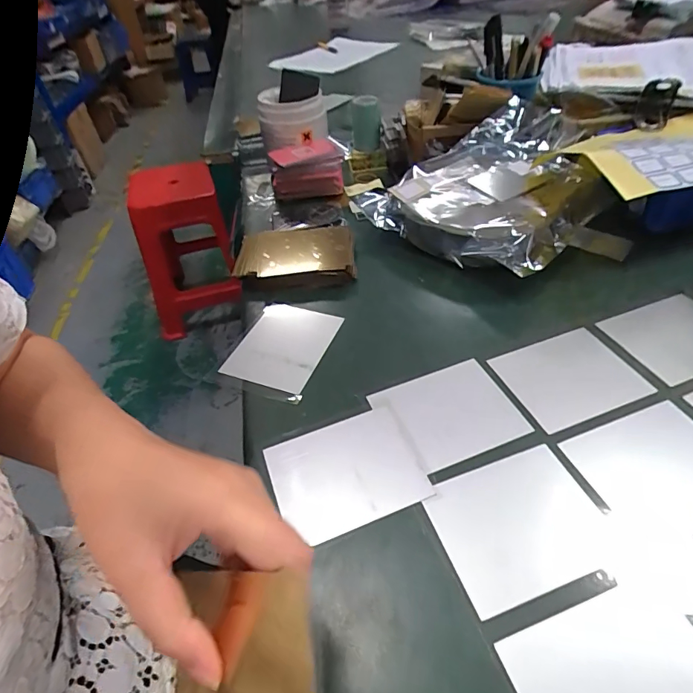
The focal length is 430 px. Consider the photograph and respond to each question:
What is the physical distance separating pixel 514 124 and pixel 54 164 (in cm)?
241.9

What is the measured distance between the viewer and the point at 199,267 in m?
1.94

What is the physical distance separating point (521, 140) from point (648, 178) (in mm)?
182

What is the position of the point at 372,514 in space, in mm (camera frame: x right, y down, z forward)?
(17, 110, 284)

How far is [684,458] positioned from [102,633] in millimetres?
408

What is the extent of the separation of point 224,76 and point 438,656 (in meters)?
1.18

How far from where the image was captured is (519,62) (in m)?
0.62

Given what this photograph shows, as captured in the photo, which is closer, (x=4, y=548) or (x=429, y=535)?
(x=4, y=548)

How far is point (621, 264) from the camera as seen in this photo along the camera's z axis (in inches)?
17.75

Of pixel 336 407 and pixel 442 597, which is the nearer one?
pixel 442 597

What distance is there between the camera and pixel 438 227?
17.99 inches

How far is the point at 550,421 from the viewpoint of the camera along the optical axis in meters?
0.32

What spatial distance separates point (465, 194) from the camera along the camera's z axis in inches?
19.17

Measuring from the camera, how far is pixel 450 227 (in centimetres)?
44.6

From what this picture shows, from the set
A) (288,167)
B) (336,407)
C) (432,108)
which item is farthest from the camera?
(432,108)

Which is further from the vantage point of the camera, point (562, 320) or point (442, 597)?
point (562, 320)

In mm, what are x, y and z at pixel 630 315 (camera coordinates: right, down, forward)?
(255, -28, 390)

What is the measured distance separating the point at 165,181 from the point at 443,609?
4.823ft

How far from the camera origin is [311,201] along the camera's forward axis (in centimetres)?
59.6

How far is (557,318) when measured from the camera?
395mm

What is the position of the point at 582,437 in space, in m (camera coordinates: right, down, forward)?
(0.168, 0.065, 0.309)

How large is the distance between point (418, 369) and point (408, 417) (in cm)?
4.9

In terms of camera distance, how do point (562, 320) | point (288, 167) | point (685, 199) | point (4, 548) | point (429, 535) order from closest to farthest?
point (4, 548)
point (429, 535)
point (562, 320)
point (685, 199)
point (288, 167)
